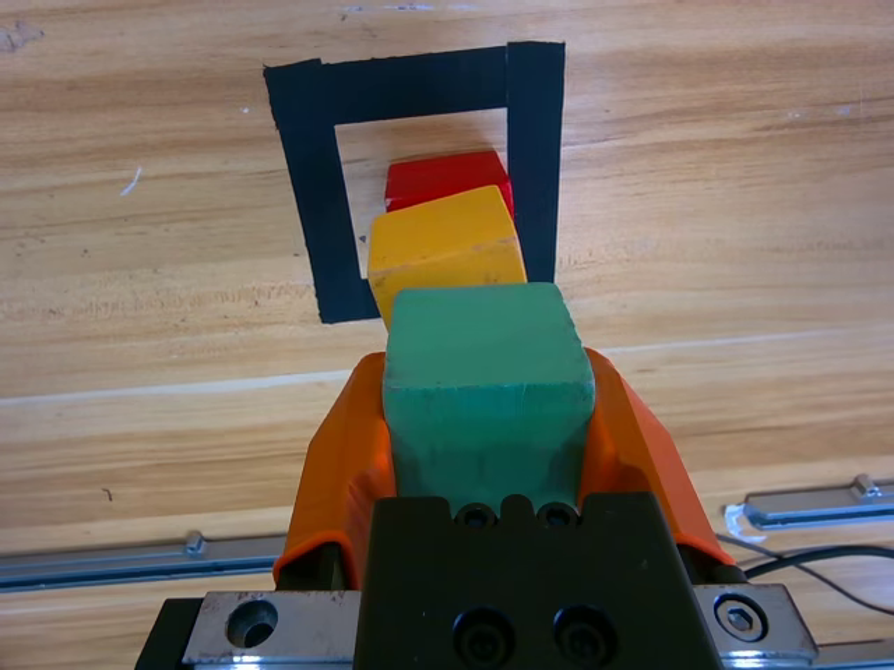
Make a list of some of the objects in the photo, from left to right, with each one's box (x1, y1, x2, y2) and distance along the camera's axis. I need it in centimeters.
- metal rail: [0, 532, 285, 592], 31.3 cm
- black tape square: [264, 42, 564, 324], 19.1 cm
- yellow block: [367, 186, 527, 327], 14.4 cm
- red block: [386, 149, 514, 216], 18.5 cm
- metal rail: [743, 475, 894, 530], 31.2 cm

